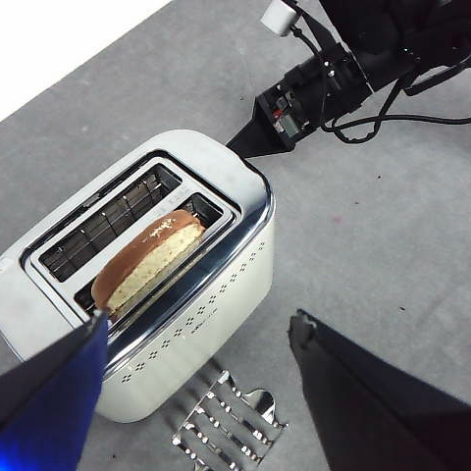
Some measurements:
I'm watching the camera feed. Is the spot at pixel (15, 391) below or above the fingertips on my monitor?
below
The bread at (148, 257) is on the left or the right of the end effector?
left
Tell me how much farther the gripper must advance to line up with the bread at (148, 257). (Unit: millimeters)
180 millimeters
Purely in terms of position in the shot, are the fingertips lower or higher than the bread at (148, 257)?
lower
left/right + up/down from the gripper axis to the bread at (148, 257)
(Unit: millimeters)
left by 37 millimeters, then down by 55 millimeters
